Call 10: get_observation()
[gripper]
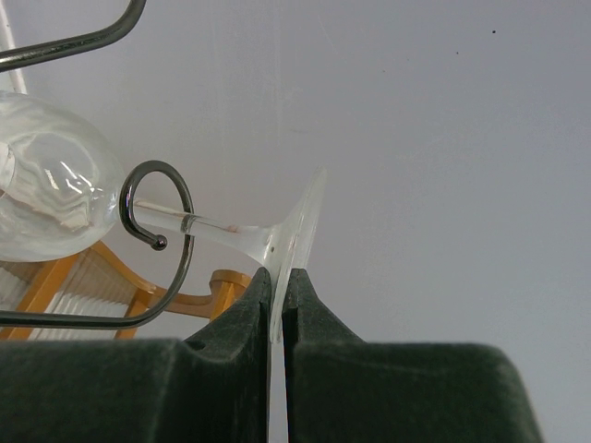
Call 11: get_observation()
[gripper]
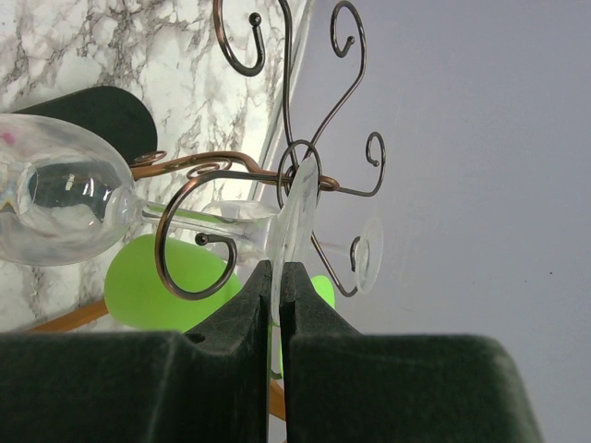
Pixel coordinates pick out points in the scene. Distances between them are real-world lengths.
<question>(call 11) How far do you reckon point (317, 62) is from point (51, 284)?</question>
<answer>Around 63.2 cm.</answer>
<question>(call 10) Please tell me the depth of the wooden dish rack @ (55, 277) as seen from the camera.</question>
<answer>Around 29.3 cm.</answer>
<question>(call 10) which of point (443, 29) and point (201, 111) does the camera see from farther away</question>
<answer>Point (201, 111).</answer>
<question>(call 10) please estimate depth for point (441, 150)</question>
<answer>Around 35.4 cm.</answer>
